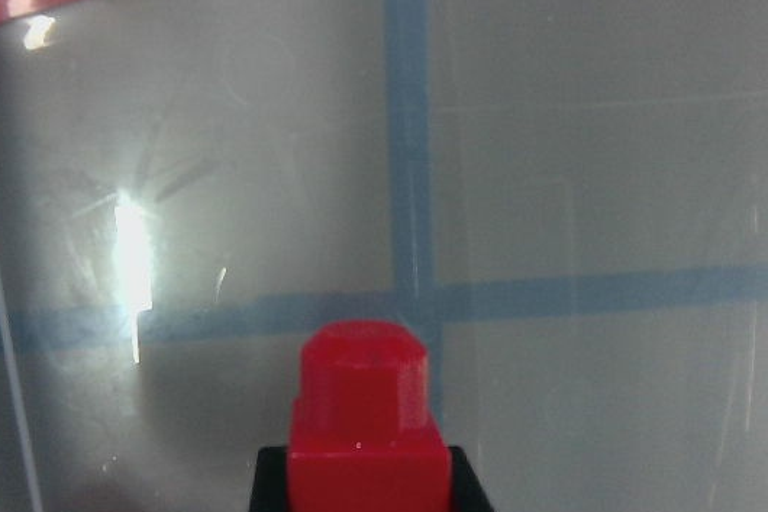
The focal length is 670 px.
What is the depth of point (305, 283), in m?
0.162
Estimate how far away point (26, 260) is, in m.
0.155
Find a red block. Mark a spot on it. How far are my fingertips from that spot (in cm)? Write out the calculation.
Where the fingertips would meet: at (360, 487), depth ~ 16.0 cm
Red block: at (370, 467), depth ~ 12.7 cm
Forward = object depth - fingertip depth = 12.7 - 16.0 = -3.3 cm
Right of the fingertips ~ -0.1 cm
Down from the fingertips ~ -1.6 cm
Straight-line distance = sqrt(forward**2 + right**2 + down**2) = sqrt((-3.3)**2 + (-0.1)**2 + (-1.6)**2) = 3.7 cm
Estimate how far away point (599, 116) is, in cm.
16.1
